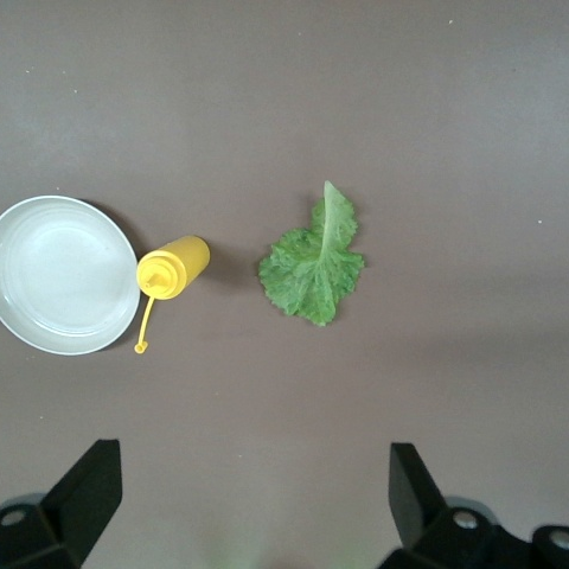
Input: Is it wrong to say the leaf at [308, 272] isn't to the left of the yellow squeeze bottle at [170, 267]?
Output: No
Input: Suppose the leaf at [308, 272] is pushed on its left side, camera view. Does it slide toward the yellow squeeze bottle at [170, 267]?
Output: No
